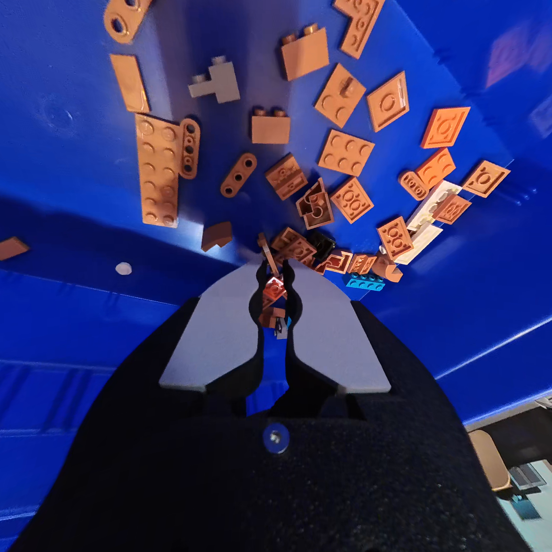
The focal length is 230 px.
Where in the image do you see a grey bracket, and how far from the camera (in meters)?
[219,82], 0.078 meters

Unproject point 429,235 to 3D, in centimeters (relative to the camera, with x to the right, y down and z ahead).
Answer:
(10.3, -2.7, 15.5)

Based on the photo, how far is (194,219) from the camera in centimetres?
12.5

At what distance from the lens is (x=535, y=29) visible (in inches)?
2.61

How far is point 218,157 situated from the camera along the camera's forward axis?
0.107 metres

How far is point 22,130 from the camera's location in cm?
8.8

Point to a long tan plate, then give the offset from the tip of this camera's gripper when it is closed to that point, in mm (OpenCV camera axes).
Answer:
(158, 170), offset (-52, -39, -41)

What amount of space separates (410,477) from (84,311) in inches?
6.40

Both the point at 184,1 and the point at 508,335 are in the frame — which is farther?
the point at 508,335

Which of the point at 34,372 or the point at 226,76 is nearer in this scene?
the point at 226,76

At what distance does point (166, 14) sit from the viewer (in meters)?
0.075

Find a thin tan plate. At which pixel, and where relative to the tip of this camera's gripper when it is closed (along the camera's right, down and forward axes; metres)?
(266, 249), offset (-0.006, -0.007, -0.007)

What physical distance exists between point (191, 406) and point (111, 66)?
0.115m

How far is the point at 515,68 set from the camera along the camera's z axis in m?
0.080

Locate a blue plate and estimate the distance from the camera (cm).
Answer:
[366, 283], 17.5 cm

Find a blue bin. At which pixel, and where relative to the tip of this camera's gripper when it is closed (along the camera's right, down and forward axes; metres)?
(89,313), offset (-0.107, 0.030, -0.011)

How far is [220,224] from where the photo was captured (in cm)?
12.8

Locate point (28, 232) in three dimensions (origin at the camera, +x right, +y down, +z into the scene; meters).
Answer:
(-0.122, -0.021, 0.114)

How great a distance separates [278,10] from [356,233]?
0.360 ft

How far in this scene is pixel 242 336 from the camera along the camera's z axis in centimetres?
7.9

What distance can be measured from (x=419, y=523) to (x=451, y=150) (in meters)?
0.155

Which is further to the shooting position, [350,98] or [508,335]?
[508,335]
